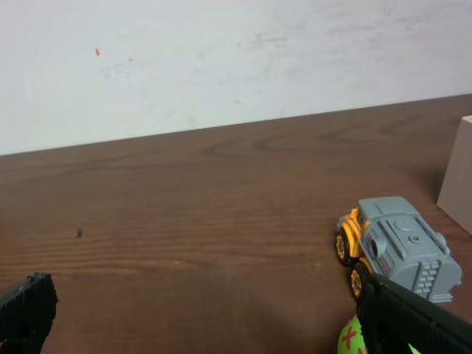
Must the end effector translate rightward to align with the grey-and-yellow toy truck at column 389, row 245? yes
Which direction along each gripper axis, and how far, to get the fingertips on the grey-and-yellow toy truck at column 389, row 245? right 13.5 centimeters; down 7.1 centimeters; forward 11.2 centimeters
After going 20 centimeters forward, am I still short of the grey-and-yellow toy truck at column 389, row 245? no
